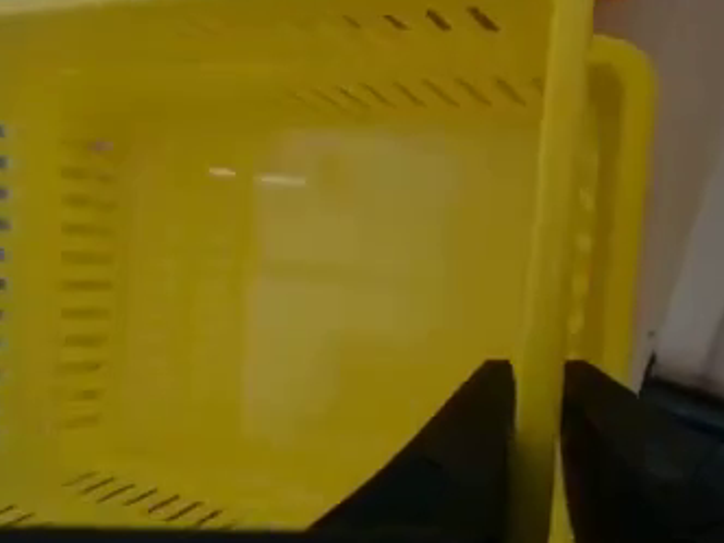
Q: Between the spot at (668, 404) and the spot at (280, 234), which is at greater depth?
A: The spot at (668, 404)
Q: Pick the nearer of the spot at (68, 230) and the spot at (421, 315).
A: The spot at (421, 315)
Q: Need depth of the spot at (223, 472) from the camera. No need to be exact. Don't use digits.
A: Eight inches
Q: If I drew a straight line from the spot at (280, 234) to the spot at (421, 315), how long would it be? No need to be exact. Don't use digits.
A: Two inches
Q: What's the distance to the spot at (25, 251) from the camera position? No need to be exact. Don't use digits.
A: Eight inches
